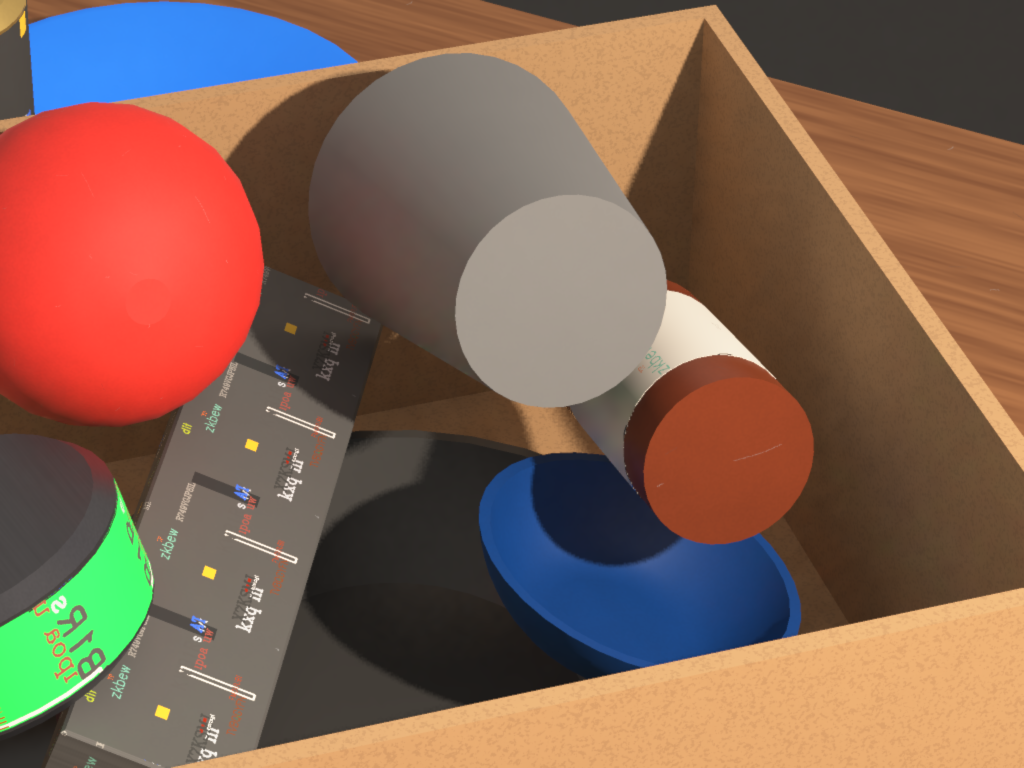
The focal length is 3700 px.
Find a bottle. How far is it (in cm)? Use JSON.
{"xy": [703, 430], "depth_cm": 90.9}
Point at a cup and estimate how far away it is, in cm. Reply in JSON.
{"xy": [487, 230], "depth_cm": 88.5}
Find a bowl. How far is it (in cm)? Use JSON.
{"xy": [621, 572], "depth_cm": 96.2}
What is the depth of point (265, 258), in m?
1.027
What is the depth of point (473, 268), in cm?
88.7
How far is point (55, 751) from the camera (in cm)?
83.7
